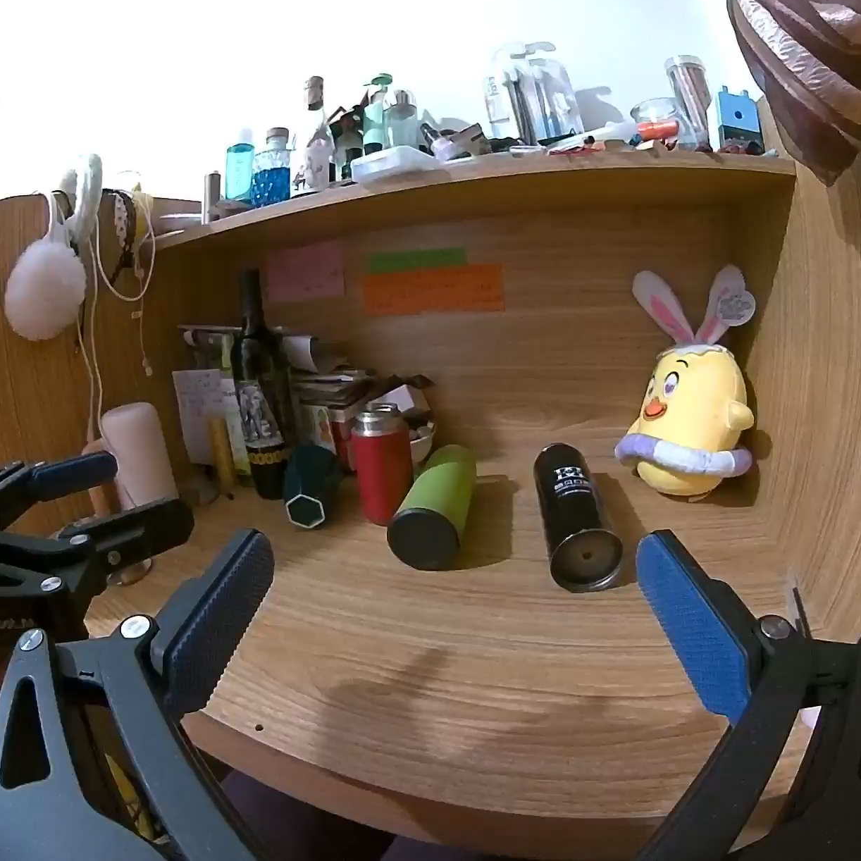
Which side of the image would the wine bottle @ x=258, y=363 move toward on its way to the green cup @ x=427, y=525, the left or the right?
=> right
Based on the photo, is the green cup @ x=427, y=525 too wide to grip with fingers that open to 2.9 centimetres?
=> yes
